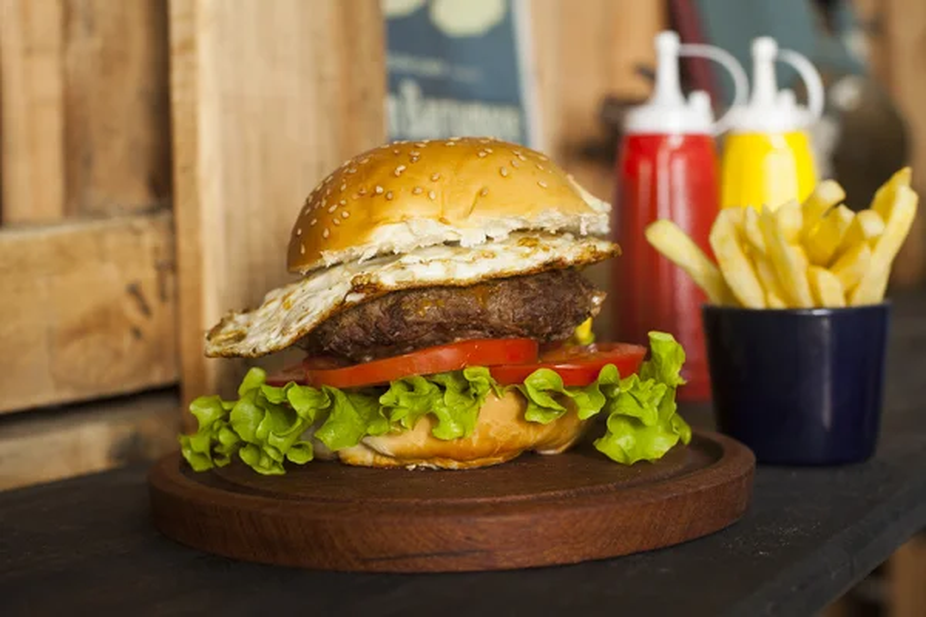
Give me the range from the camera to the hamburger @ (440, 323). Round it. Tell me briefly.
69 cm, roughly.
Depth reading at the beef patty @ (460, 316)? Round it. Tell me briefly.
Around 69 cm.
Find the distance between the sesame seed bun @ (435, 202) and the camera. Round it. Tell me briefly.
Around 70 cm.
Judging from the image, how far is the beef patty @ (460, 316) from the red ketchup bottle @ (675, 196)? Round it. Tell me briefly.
25 cm or so.
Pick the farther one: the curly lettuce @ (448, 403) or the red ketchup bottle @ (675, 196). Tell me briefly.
It would be the red ketchup bottle.
